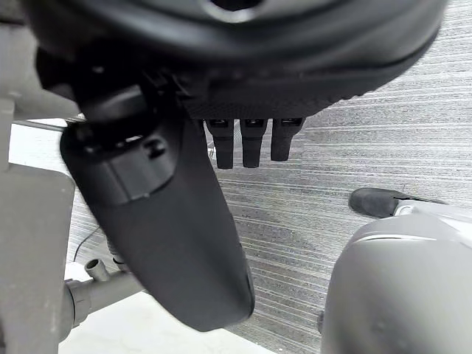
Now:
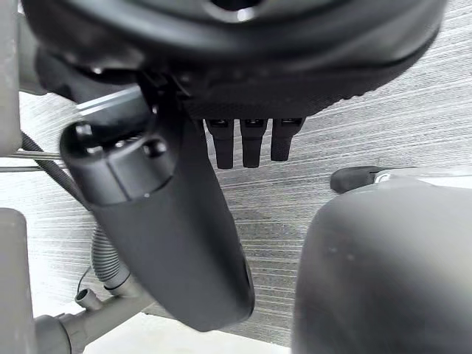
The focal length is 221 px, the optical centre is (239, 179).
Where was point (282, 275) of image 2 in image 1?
[281, 281]
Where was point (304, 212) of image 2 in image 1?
[316, 224]
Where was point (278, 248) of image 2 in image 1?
[282, 253]
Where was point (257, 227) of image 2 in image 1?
[264, 228]
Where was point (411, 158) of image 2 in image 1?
[438, 192]
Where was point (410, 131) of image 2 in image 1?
[443, 164]
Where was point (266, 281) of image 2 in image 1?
[263, 283]
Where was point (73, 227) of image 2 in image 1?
hidden
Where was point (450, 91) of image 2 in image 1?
out of view
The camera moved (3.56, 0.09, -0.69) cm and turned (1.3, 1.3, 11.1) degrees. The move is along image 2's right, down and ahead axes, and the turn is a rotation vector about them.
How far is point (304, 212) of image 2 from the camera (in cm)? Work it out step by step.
Match in image 1: (316, 224)
Lens distortion: small
Corrected for the turn = (316, 224) rotated by (-1.3, -1.3, -11.1) degrees = (318, 214)
Disparity in x = 318 - 304 = 14 px
Pixels from centre = 318 - 239 = 79 px
Depth = (focal length * move right - pixels from centre * move ahead) / disparity = (221 * 3.56 - 79 * (-0.69)) / 14 = (786.76 - (-54.51)) / 14 = 841.27 / 14 = 60.1 cm
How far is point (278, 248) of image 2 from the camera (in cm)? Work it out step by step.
Match in image 1: (282, 253)
Lens distortion: small
Corrected for the turn = (282, 253) rotated by (-1.3, -1.3, -11.1) degrees = (291, 249)
Disparity in x = 291 - 278 = 13 px
Pixels from centre = 291 - 239 = 52 px
Depth = (focal length * move right - pixels from centre * move ahead) / disparity = (221 * 3.56 - 52 * (-0.69)) / 13 = (786.76 - (-35.88)) / 13 = 822.64 / 13 = 63.3 cm
